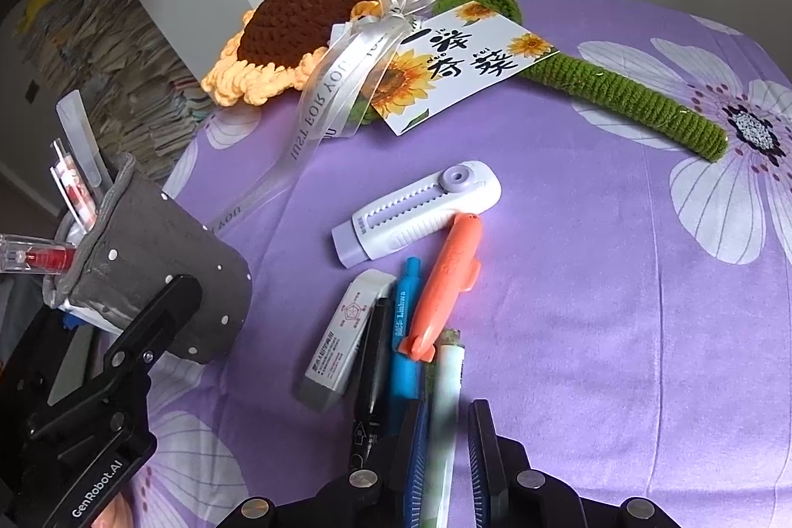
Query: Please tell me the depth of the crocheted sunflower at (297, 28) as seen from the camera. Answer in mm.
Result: 185
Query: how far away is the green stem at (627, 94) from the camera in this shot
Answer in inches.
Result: 6.0
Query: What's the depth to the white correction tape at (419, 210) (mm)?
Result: 151
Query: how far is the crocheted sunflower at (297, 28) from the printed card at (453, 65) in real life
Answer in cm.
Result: 13.6
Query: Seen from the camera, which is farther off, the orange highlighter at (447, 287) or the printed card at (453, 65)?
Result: printed card
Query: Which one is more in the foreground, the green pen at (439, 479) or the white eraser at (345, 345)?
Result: green pen
